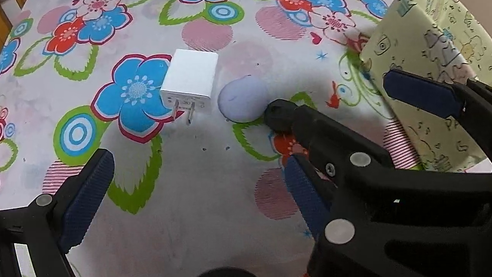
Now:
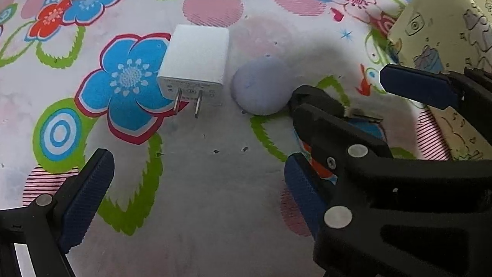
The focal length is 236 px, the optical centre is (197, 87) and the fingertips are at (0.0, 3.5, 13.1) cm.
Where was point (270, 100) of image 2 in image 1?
[249, 110]
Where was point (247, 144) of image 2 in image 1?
[229, 144]
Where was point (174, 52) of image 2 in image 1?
[174, 71]
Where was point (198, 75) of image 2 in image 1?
[192, 90]
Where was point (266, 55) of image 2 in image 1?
[248, 75]
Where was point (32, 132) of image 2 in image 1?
[53, 132]
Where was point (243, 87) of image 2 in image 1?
[227, 100]
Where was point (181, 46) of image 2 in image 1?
[179, 67]
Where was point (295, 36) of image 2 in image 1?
[275, 58]
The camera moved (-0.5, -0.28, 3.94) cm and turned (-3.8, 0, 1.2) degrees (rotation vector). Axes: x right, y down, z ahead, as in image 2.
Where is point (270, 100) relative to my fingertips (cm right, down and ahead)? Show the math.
Same point in image 1: (249, 110)
Lens distortion: too large to triangulate
Estimated depth ≈ 13.9 cm
Right of the camera = (x - centre x) × depth / focal length = (270 - 197) × 13.9 / 236 = 4.3 cm
Down from the camera = (y - centre y) × depth / focal length = (100 - 87) × 13.9 / 236 = 0.8 cm
From the fingertips = (right, down, depth) - fingertips = (4.3, 0.8, 13.9) - (0.0, 3.5, 13.1) = (4.3, -2.7, 0.8) cm
Is that point where the fingertips would close? no
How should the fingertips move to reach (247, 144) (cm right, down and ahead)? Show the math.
Same point in image 1: (229, 144)
Lens distortion: too large to triangulate
Estimated depth ≈ 13.3 cm
Right of the camera = (x - centre x) × depth / focal length = (247 - 197) × 13.3 / 236 = 2.8 cm
Down from the camera = (y - centre y) × depth / focal length = (144 - 87) × 13.3 / 236 = 3.2 cm
From the fingertips = (right, down, depth) - fingertips = (2.8, 3.2, 13.3) - (0.0, 3.5, 13.1) = (2.8, -0.3, 0.2) cm
Is that point where the fingertips would close? maybe
